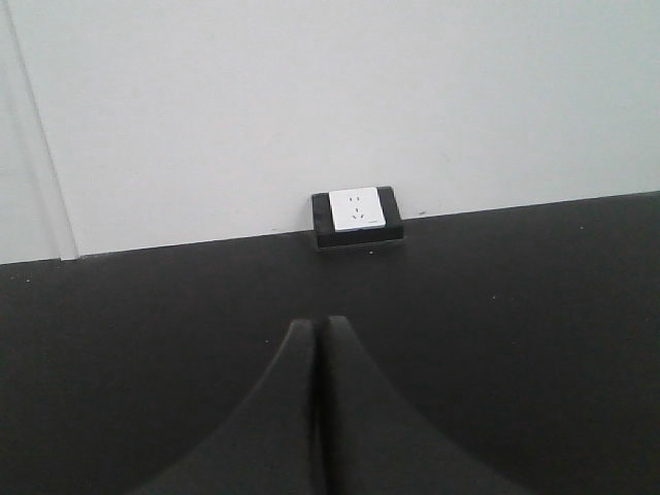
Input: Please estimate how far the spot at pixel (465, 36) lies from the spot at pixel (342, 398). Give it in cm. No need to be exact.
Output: 85 cm
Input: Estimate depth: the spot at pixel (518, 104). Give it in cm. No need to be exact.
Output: 88 cm
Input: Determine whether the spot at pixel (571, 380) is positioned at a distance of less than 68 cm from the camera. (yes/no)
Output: yes
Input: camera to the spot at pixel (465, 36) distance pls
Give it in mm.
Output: 833 mm
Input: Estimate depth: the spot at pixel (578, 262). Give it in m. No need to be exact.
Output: 0.72 m
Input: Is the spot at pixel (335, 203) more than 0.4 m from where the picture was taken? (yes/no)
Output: yes
